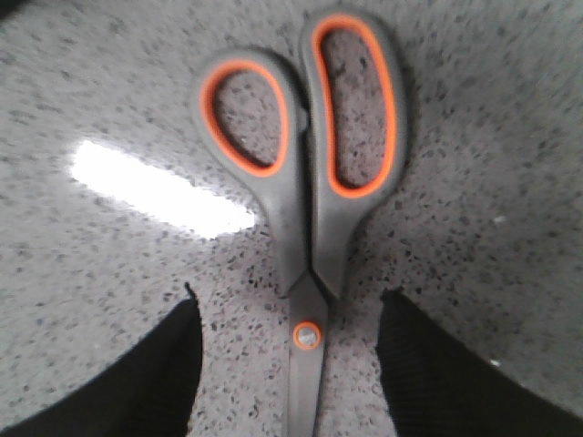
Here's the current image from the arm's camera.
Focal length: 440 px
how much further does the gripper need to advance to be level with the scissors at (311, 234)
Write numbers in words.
six centimetres
